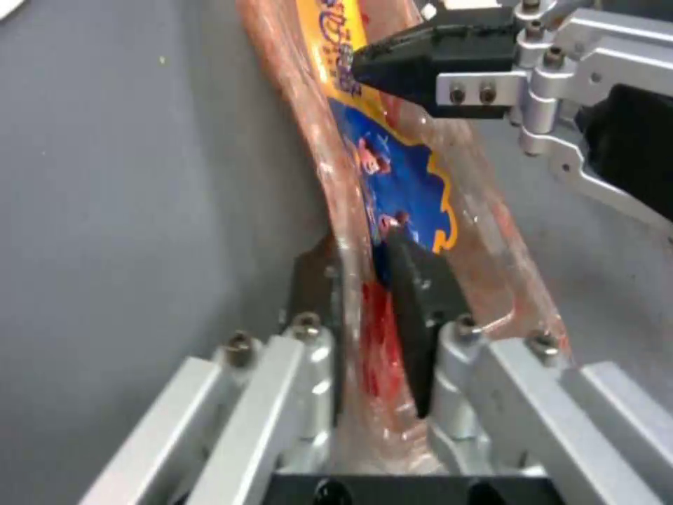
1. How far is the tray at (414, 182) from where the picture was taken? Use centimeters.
15.6 cm.
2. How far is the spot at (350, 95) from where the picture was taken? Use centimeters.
15.3 cm.
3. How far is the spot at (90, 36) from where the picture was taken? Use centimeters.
14.4 cm.
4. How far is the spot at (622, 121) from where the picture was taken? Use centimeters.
10.6 cm.
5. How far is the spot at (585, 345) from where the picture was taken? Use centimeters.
17.6 cm.
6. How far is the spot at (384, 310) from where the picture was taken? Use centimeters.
13.3 cm.
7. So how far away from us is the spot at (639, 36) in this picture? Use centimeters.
9.9 cm.
